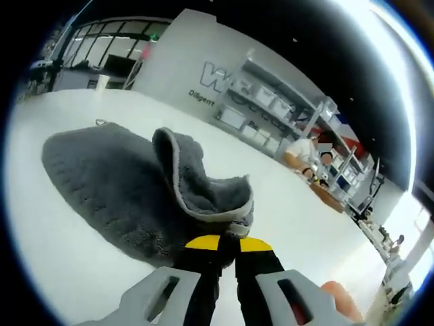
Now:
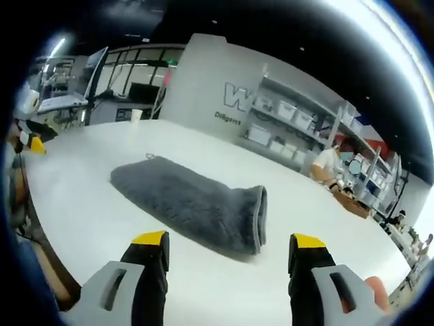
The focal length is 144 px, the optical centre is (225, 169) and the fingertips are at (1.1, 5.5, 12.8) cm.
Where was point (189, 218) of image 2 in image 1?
[122, 215]
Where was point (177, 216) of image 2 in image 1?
[102, 210]
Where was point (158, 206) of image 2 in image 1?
[79, 191]
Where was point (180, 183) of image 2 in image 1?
[126, 156]
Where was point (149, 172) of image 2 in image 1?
[92, 141]
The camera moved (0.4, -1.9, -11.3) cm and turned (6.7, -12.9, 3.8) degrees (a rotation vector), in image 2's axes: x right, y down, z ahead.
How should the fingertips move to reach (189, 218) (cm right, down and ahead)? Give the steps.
In image 1: (122, 215)
Lens distortion: too large to triangulate
Estimated depth: about 22.9 cm
Right of the camera: about -6.1 cm
Down from the camera: about 8.3 cm
From the fingertips = (right, down, depth) - fingertips = (-6.1, 8.3, 22.9) - (1.1, 5.5, 12.8) = (-7.2, 2.8, 10.1) cm
Between the fingers? no
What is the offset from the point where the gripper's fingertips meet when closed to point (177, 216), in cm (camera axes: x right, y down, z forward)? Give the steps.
In image 1: (102, 210)
Lens distortion: too large to triangulate
Estimated depth: about 22.5 cm
Right of the camera: about -8.1 cm
Down from the camera: about 8.0 cm
From the fingertips = (right, down, depth) - fingertips = (-8.1, 8.0, 22.5) - (1.1, 5.5, 12.8) = (-9.2, 2.5, 9.7) cm
Between the fingers? no
